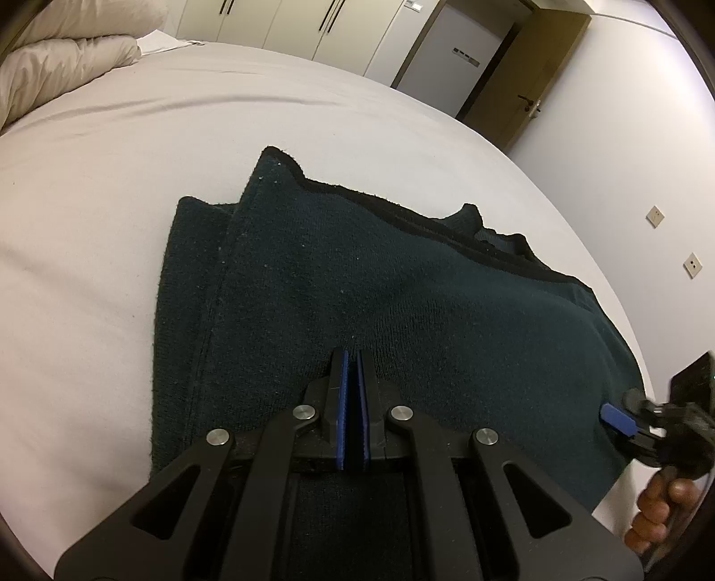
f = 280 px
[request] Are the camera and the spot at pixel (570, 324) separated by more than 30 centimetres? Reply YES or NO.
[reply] NO.
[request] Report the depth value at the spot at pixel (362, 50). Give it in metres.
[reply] It's roughly 1.492 metres from the lens.
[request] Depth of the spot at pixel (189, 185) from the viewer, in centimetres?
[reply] Roughly 16.2 centimetres.
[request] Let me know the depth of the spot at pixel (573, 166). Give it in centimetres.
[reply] I'd say 126.1 centimetres.
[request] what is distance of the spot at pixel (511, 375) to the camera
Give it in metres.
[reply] I'd estimate 0.138 metres.
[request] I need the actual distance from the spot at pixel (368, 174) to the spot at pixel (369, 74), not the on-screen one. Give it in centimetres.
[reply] Around 239.6 centimetres, point to point.
